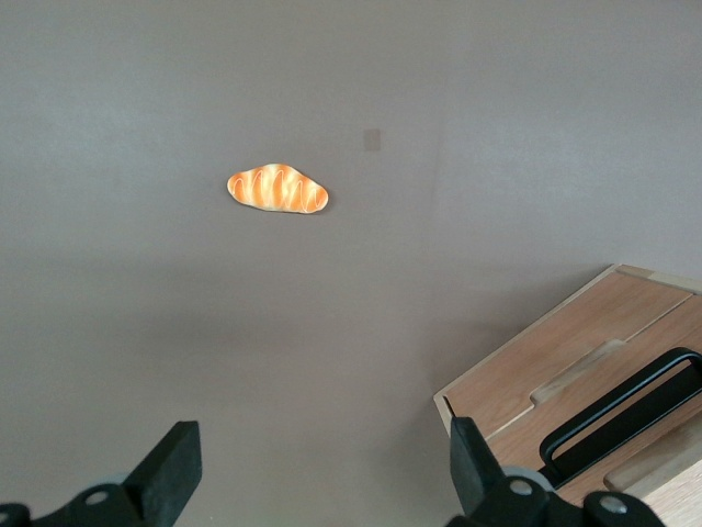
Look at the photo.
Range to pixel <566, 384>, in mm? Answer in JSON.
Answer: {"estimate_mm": 462}
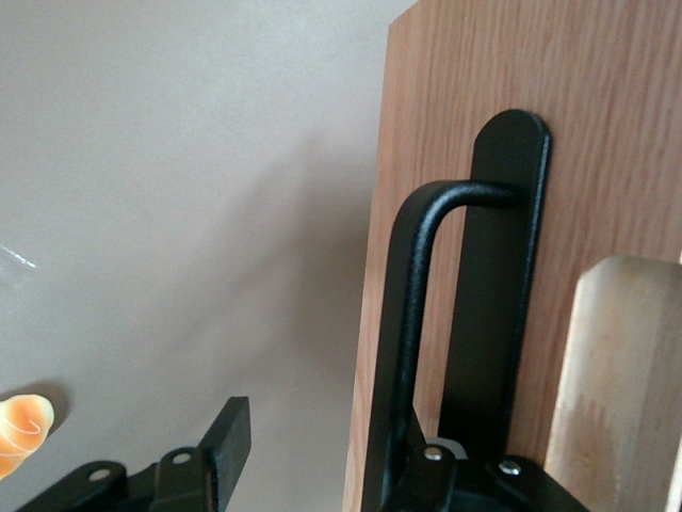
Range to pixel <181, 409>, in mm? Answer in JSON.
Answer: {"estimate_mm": 358}
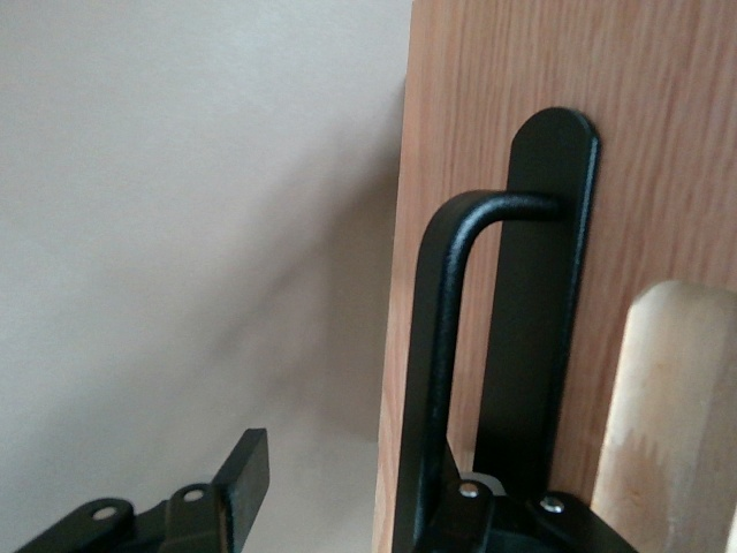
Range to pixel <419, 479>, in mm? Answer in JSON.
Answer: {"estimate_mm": 109}
